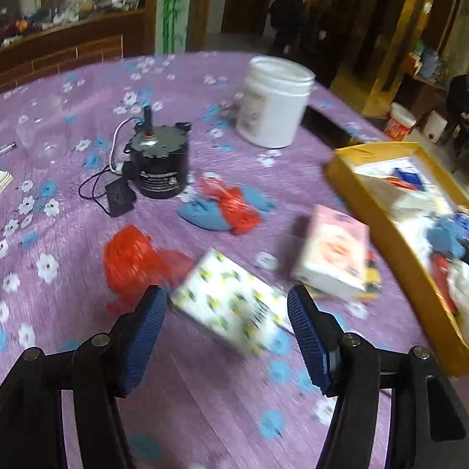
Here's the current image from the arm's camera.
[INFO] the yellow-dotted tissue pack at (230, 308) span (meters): 0.073
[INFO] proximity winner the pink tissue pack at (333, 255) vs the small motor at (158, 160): pink tissue pack
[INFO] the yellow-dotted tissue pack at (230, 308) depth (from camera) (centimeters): 15.9
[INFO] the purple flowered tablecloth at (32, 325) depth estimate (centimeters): 14.6
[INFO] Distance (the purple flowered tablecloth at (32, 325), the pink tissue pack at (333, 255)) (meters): 0.241
